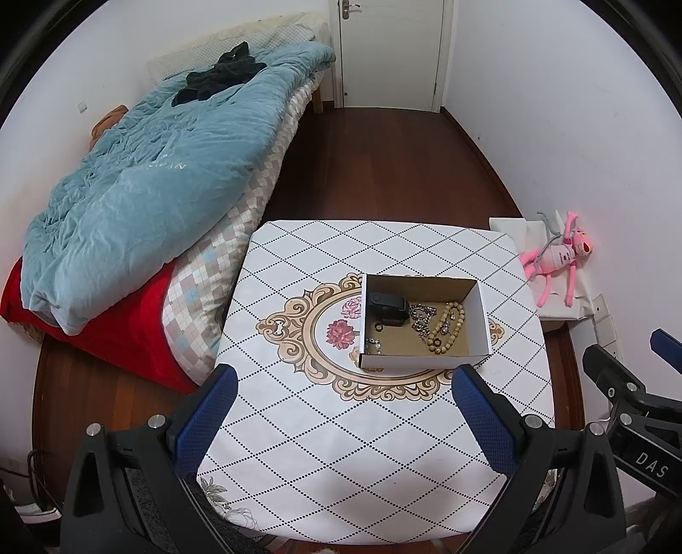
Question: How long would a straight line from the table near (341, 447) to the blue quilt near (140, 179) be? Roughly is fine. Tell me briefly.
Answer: That's roughly 24in.

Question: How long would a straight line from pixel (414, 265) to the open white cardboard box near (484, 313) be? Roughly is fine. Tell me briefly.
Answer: That's roughly 7in.

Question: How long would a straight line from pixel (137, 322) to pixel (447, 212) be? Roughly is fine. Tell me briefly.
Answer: That's roughly 50in.

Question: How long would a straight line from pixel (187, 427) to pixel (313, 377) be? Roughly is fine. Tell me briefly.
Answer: That's roughly 12in.

